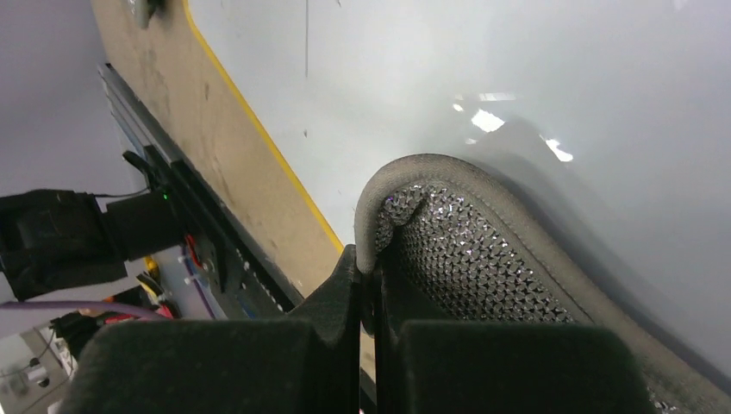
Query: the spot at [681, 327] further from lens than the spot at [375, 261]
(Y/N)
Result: N
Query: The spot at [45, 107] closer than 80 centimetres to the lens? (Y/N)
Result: Y
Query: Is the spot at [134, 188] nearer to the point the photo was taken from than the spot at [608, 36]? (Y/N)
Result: N
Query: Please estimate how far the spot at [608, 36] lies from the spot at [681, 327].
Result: Close to 6.4 centimetres.
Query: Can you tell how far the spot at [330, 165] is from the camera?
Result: About 16.8 centimetres.
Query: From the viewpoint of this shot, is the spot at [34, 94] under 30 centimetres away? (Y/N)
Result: N
